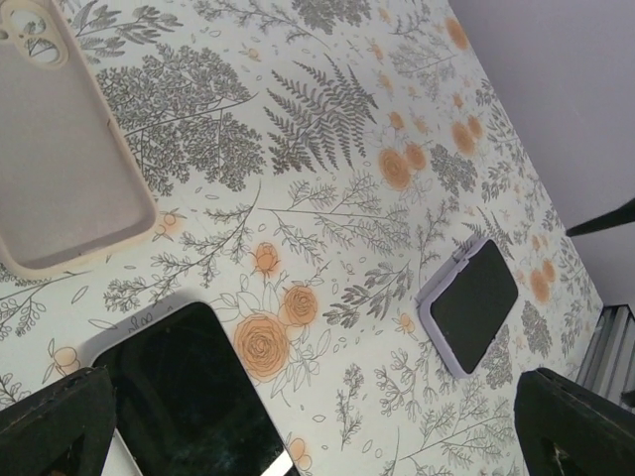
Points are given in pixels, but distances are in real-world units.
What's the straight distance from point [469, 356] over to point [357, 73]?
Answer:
Around 11 inches.
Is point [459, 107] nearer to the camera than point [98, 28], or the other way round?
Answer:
Point [98, 28], by the look of it.
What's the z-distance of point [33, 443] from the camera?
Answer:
I'd estimate 3 inches.
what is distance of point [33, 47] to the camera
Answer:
About 9 inches from the camera.
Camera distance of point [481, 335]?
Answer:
15 inches from the camera.
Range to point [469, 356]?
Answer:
Around 15 inches.
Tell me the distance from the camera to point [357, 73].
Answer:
The depth is 16 inches.
